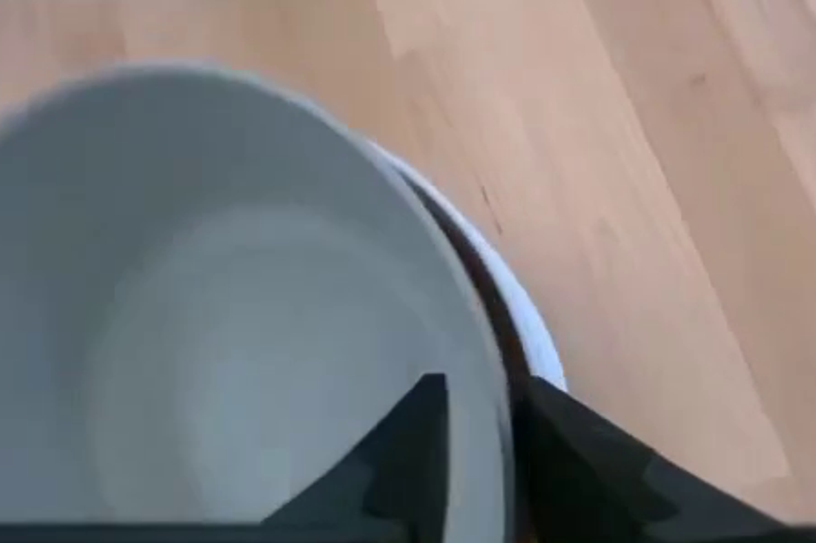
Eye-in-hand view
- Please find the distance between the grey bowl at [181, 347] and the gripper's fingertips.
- 10.2 centimetres.
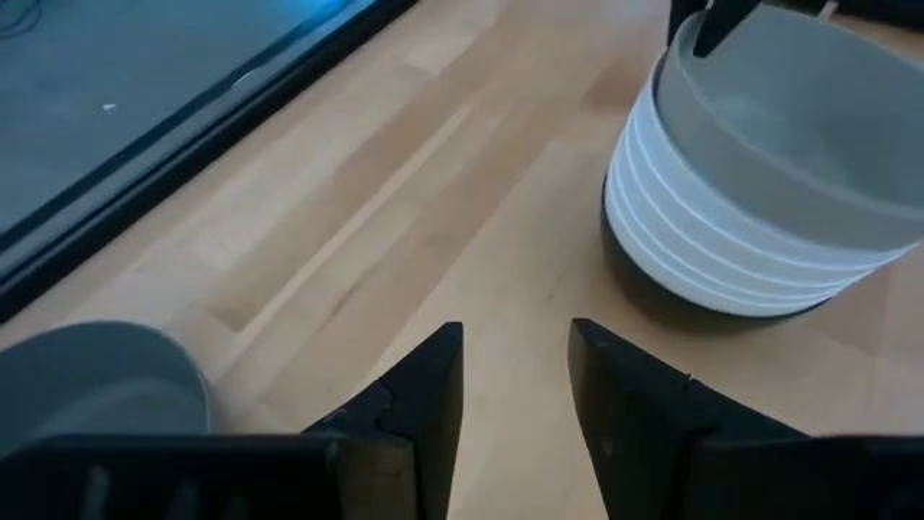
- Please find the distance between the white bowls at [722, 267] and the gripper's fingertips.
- 18.9 centimetres.
